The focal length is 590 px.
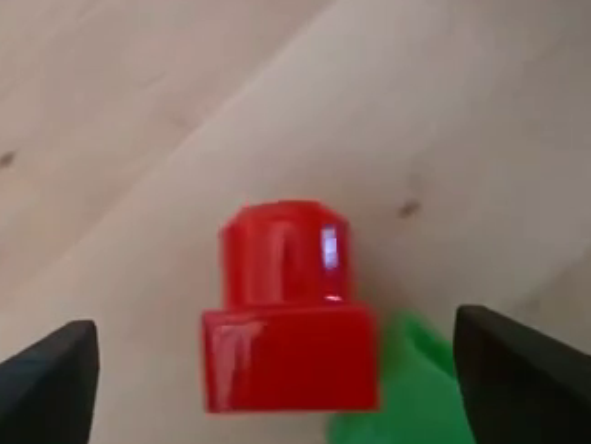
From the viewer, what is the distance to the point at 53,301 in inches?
6.10

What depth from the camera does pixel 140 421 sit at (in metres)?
0.16

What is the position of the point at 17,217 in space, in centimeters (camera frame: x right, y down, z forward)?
(-7.7, -0.1, 15.4)

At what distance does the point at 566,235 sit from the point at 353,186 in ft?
0.17

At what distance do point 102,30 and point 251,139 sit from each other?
4.9 centimetres

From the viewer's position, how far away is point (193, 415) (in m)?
0.16

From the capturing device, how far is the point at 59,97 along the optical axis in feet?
0.50

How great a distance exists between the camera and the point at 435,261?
0.15 m

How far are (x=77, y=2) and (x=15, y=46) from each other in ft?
0.07

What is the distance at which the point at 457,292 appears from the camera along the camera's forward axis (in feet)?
0.51

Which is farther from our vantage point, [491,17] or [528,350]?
[491,17]

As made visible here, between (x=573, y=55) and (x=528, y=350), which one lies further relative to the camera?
(x=573, y=55)

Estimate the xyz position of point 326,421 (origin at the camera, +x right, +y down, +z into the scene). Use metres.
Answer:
(0.008, 0.052, 0.156)

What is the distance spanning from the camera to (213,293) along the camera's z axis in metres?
0.15

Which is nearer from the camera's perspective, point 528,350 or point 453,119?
point 528,350

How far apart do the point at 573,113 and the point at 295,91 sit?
0.216 feet

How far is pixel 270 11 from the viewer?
0.15 metres

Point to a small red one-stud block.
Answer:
(286, 328)
